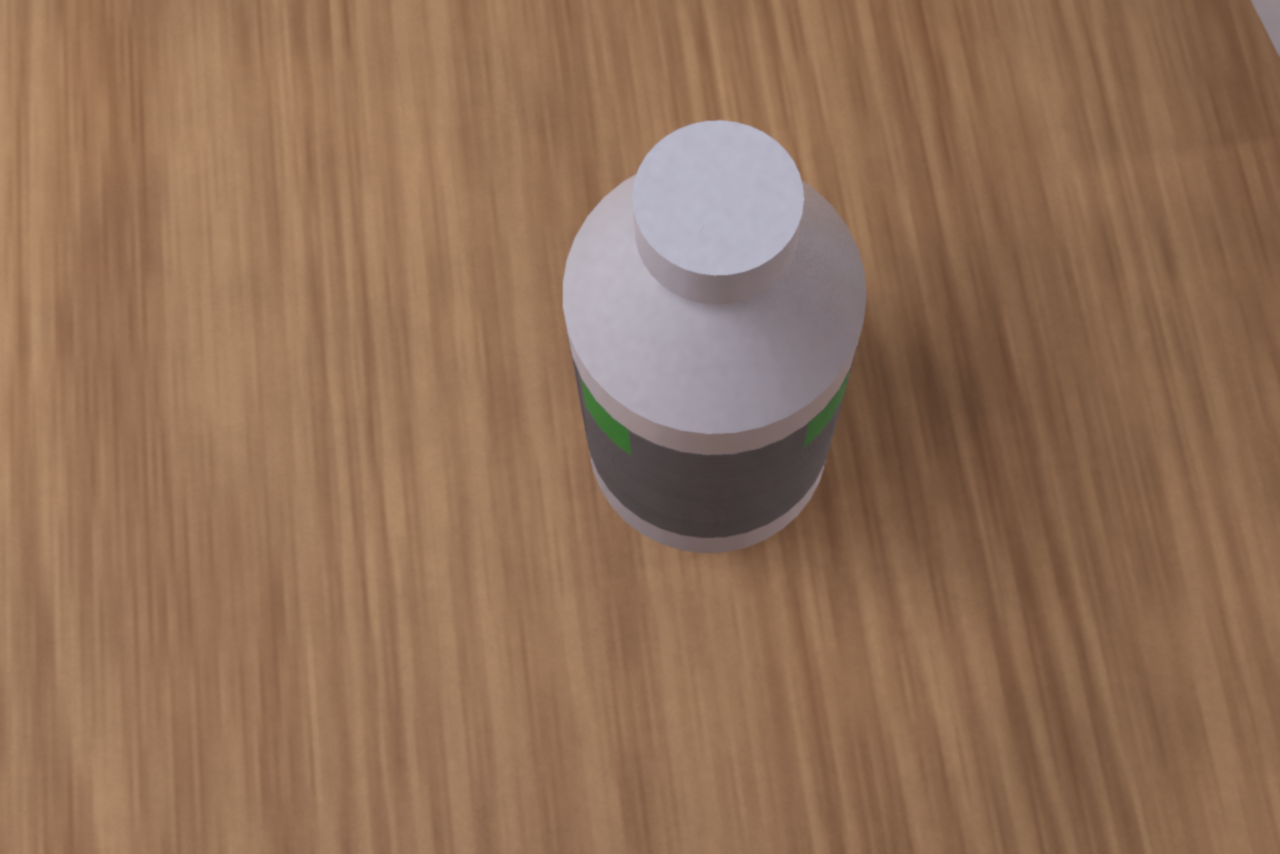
Along the camera's viewing axis, the bottle at <712, 337> is 30.4 cm out.
Along the camera's viewing axis, the spot at pixel <436, 59> is 45.3 cm out.
Along the camera's viewing axis, the spot at pixel <761, 457> is 33.7 cm out.
